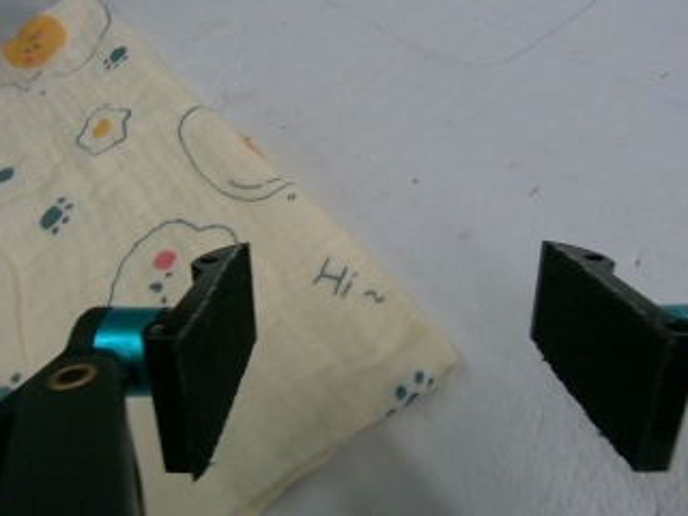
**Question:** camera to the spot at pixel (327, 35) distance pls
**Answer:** 0.249 m.

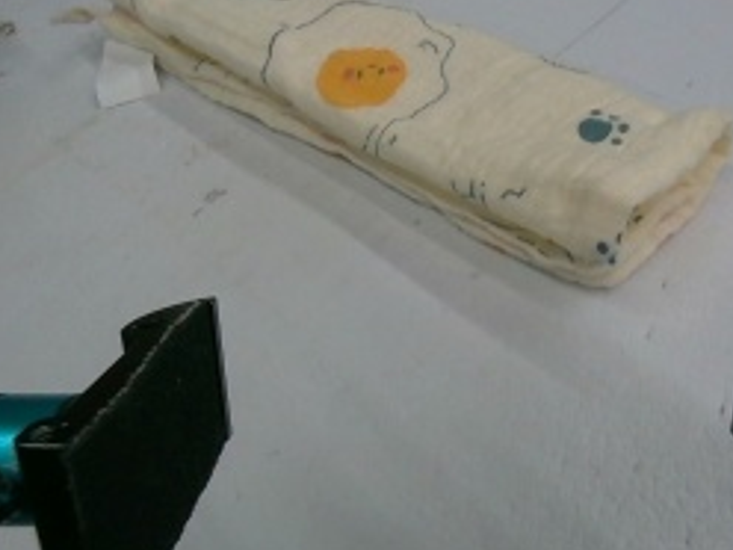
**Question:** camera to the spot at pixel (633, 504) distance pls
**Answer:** 0.144 m.

